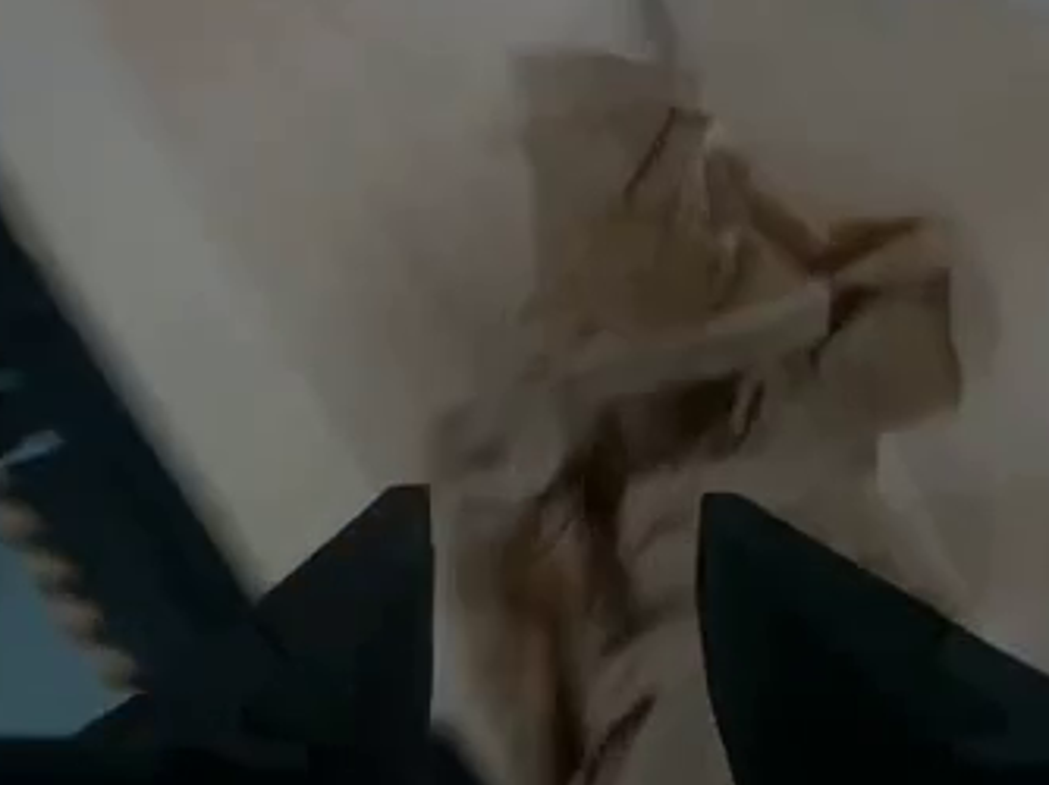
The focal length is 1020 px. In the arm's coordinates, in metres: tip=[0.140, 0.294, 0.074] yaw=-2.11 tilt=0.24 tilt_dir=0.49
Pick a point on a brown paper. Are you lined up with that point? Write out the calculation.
Brown paper: at (708, 390)
Going straight down, the gripper lands at: (604, 369)
Error right in the picture ~ 0.018 m
Error up in the picture ~ -0.003 m
Picture right, in the arm's axes = (cos(yaw), sin(yaw)) = (cos(-2.11), sin(-2.11)) = (-0.513, -0.858)
Picture up, in the arm's axes = (-sin(yaw), cos(yaw)) = (0.858, -0.513)
Move = error right * picture right + error up * picture up = 0.018 * (-0.513, -0.858) + (-0.003) * (0.858, -0.513) = (-0.012, -0.014) m
Goal = tip + move = (0.140, 0.294) + (-0.012, -0.014) = (0.128, 0.280) m
Distance to move = sqrt((-0.012)**2 + (-0.014)**2) = 0.018 m
Lined up (within 0.02 m)? 0.018 < 0.02, so yes
